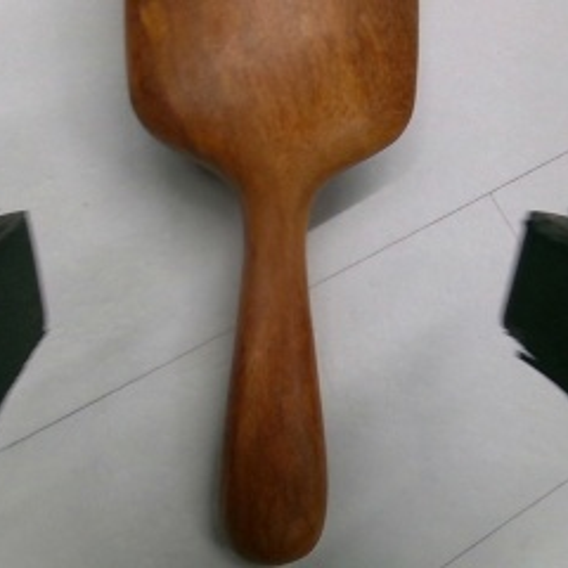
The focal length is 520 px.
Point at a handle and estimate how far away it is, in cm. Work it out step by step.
Position in the image: (273, 483)
Endpoints: (233, 381), (315, 381)
Apparent size = 315 − 233 = 82 px
Physical size ≈ 2.2 cm
Depth = focal length × physical size ÷ apparent size = 520 × 2.2 ÷ 82 = 14.0 cm
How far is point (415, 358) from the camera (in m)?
0.165
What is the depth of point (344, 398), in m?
0.160
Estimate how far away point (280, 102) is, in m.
0.135
